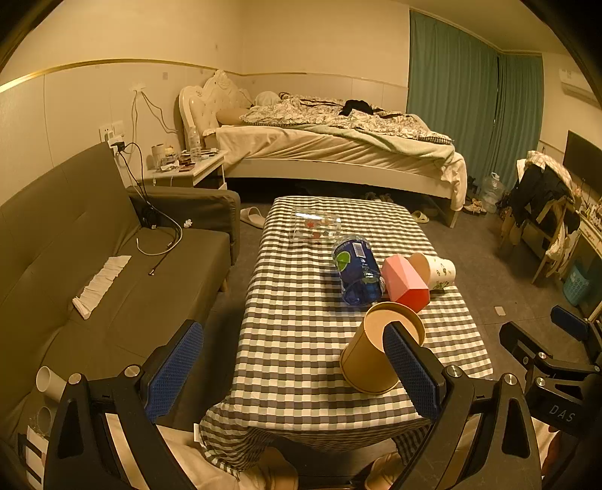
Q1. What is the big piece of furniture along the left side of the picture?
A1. It is a dark olive-brown sofa.

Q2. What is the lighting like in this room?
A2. The room is lit with a warm, yellowish, somewhat dim light.

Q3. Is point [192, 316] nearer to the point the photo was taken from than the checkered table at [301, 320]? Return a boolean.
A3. false

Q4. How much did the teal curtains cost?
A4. Can't tell from the photo.

